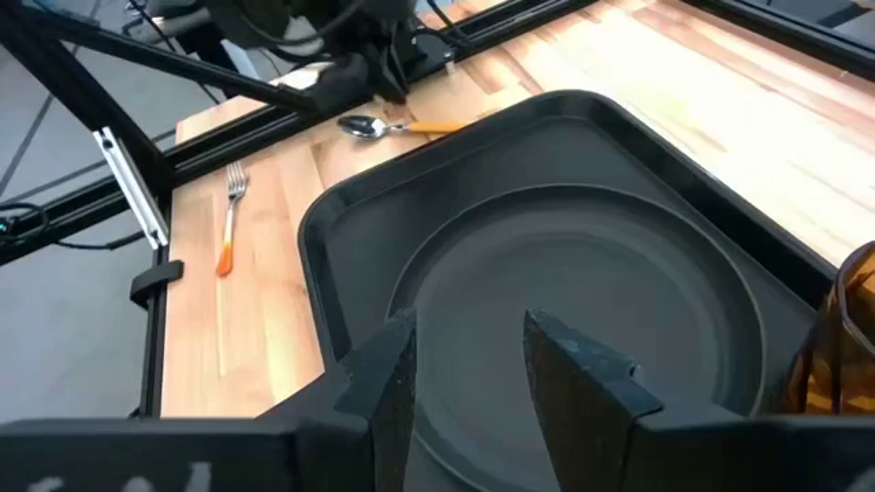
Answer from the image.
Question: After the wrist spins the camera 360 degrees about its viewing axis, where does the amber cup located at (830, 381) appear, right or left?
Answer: right

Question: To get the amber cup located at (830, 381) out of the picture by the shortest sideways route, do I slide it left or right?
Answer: right

